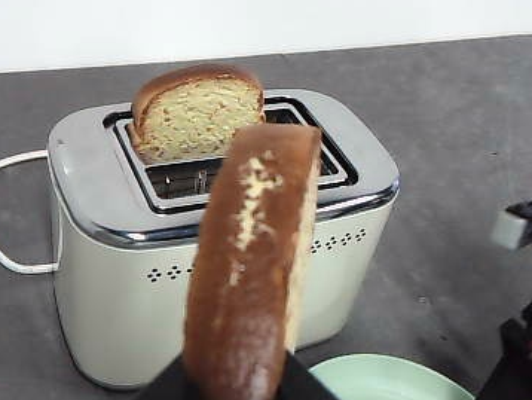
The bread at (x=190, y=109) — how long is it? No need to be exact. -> Approximately 95 mm.
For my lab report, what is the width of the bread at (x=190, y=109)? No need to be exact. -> Approximately 65 mm.
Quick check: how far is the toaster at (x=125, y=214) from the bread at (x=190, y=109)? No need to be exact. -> Approximately 102 mm.
